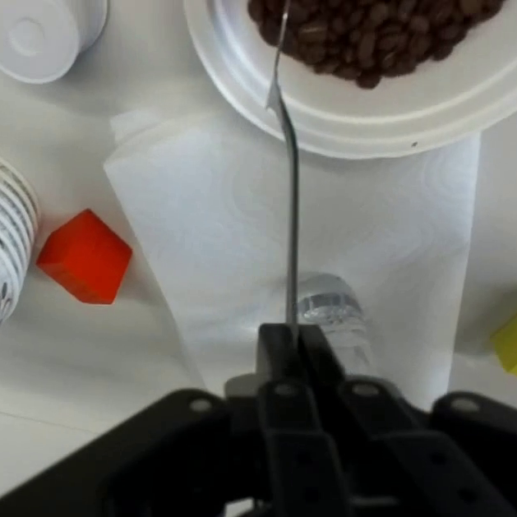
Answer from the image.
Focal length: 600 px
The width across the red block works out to 4.9 cm.
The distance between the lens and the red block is 33.8 cm.
